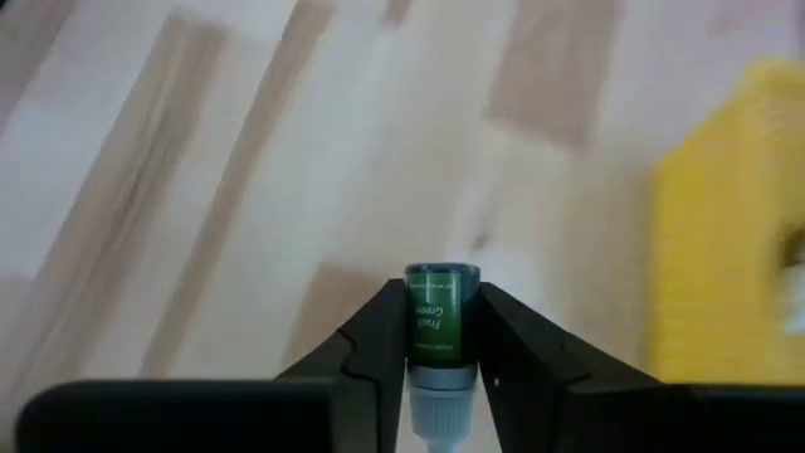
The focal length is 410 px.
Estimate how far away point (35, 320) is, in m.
0.136
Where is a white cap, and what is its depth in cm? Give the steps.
Pixel: (443, 388)
Edge pixels: (411, 408), (471, 408)
Apparent size = 471 - 411 = 60 px
True size ~ 1.3 cm
Distance = focal length * true size / apparent size = 410 * 1.3 / 60 = 8.9 cm
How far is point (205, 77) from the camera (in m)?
0.158
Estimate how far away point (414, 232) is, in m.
0.157
